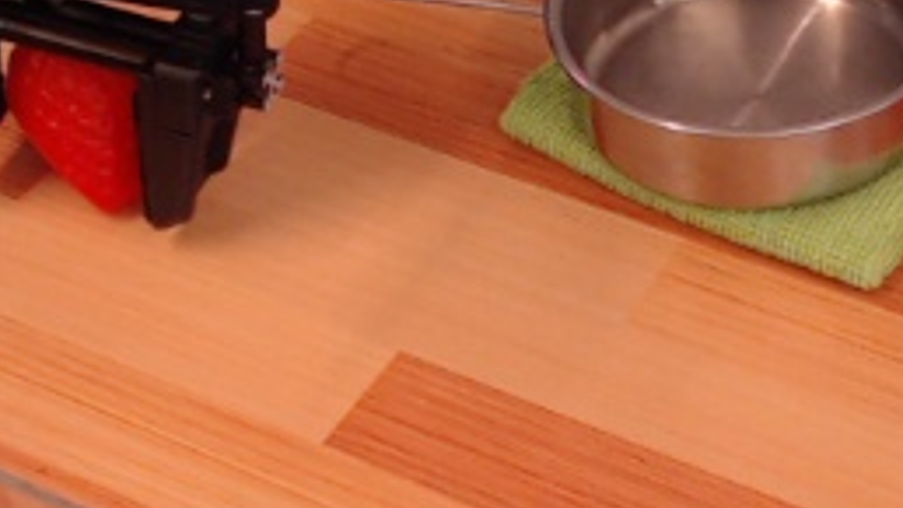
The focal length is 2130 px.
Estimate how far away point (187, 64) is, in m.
0.46
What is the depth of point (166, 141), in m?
0.47
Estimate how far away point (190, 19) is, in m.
0.47
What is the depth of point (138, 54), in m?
0.47
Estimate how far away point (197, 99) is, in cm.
46.5
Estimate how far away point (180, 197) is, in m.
0.49
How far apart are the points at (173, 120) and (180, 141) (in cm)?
0.6
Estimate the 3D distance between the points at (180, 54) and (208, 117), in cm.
1.8
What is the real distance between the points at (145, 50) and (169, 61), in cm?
1.1
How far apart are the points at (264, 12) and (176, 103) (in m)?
0.03
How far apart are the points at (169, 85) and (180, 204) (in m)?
0.04
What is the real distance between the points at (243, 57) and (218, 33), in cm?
0.8
